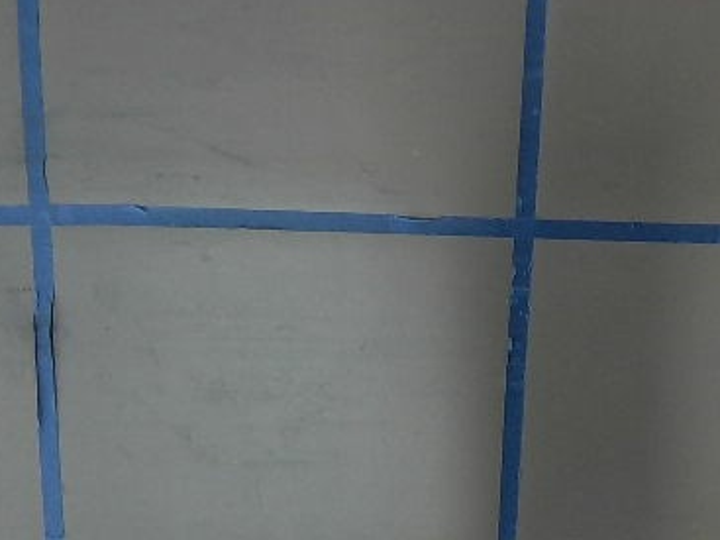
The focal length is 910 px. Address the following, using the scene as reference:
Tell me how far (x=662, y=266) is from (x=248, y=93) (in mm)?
222

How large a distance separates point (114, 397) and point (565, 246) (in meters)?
0.244

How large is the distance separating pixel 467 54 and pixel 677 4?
0.103 meters

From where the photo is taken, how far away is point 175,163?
1.488ft

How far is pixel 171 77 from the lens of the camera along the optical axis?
44.5 cm

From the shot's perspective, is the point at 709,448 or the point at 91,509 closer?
the point at 709,448

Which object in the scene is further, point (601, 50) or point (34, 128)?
point (34, 128)

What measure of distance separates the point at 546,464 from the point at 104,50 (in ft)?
0.994

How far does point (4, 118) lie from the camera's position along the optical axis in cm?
45.6

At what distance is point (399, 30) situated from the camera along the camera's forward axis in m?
0.432

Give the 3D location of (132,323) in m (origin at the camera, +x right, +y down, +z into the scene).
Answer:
(-0.115, 0.027, 0.472)

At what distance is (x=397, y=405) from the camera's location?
470 mm

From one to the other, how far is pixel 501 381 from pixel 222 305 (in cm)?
14.7

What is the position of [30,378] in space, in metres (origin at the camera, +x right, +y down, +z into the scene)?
(-0.168, 0.055, 0.482)

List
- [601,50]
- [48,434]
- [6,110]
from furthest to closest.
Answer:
1. [48,434]
2. [6,110]
3. [601,50]

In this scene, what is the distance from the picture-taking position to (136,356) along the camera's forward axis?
475 mm

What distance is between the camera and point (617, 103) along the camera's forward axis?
43.1 cm

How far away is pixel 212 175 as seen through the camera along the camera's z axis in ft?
1.487

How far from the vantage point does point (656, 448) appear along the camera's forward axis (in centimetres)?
46.4

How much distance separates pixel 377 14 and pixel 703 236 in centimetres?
19.4

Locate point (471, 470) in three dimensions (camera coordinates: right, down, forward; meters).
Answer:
(0.059, 0.105, 0.474)

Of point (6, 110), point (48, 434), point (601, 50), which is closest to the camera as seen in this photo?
point (601, 50)

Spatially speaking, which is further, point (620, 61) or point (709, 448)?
point (709, 448)
